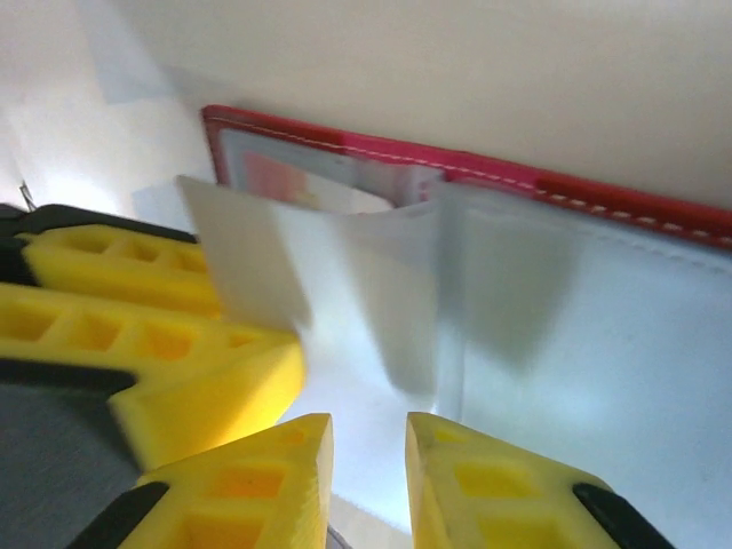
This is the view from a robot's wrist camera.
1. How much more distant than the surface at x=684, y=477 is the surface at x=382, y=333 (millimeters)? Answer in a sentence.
How much farther the surface at x=382, y=333 is than the surface at x=684, y=477 from the camera: 28 mm.
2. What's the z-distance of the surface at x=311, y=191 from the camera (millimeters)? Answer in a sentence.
Seen from the camera, the surface at x=311, y=191 lies at a depth of 106 mm.
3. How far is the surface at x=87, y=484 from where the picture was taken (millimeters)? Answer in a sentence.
The camera's distance to the surface at x=87, y=484 comes out to 77 mm.
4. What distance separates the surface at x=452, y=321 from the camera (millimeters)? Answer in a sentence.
The estimated depth of the surface at x=452, y=321 from the camera is 85 mm.
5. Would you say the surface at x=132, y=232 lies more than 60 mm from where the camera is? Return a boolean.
true
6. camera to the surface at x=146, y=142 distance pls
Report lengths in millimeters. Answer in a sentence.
From where the picture was taken, the surface at x=146, y=142 is about 186 mm away.
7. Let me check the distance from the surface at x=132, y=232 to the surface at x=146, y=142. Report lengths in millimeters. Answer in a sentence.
Measured in 3D, the distance from the surface at x=132, y=232 to the surface at x=146, y=142 is 85 mm.
